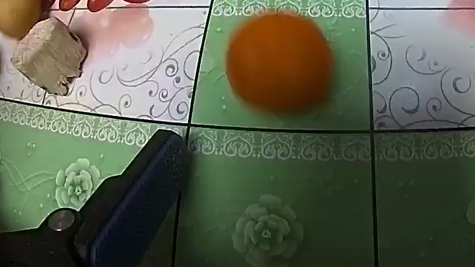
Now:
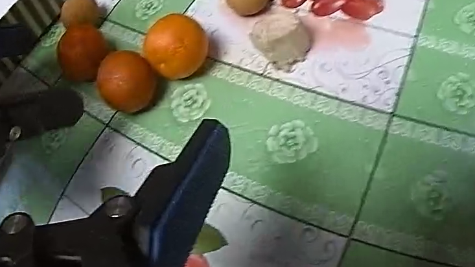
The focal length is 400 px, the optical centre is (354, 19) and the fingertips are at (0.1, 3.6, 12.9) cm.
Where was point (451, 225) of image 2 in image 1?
out of view
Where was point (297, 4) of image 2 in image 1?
[74, 2]
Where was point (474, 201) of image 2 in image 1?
[329, 234]
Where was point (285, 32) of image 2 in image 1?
[39, 46]
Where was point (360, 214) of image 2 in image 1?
out of view
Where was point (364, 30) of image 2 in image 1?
[146, 15]
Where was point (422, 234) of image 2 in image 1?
out of view
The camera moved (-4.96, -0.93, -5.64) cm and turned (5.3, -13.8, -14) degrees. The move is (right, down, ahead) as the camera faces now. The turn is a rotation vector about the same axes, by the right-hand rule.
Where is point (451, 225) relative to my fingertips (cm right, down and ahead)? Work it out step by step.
Same point in image 1: out of view, so can't triangulate
Depth ≈ 14.4 cm
Right of the camera ≈ 4.0 cm
Down from the camera ≈ 8.4 cm
Offset = (right, down, depth) - fingertips = (4.0, 8.4, 14.4) - (0.1, 3.6, 12.9) = (3.9, 4.8, 1.5) cm
Between the fingers? no
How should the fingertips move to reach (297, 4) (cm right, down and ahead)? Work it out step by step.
Same point in image 1: (74, 2)
Lens distortion: too large to triangulate
Depth ≈ 22.9 cm
Right of the camera = (x - centre x) × depth / focal length = (297 - 354) × 22.9 / 400 = -3.3 cm
Down from the camera = (y - centre y) × depth / focal length = (4 - 19) × 22.9 / 400 = -0.9 cm
Offset = (right, down, depth) - fingertips = (-3.3, -0.9, 22.9) - (0.1, 3.6, 12.9) = (-3.4, -4.5, 10.0) cm
Between the fingers? no
